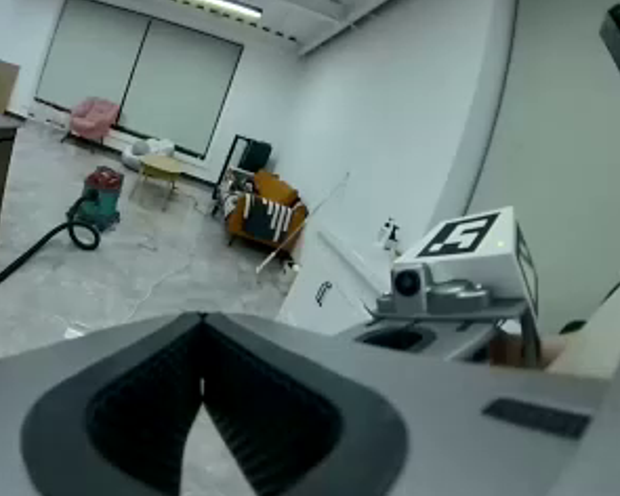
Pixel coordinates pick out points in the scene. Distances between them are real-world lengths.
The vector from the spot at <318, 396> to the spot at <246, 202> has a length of 2.97 meters.
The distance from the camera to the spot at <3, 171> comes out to 1.08 meters.
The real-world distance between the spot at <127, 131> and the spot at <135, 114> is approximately 0.34 meters.
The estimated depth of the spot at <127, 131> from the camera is 4.55 meters.
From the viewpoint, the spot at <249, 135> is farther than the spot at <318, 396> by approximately 5.11 meters.
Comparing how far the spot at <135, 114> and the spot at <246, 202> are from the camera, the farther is the spot at <135, 114>.
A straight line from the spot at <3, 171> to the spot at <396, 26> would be 3.15 meters long.
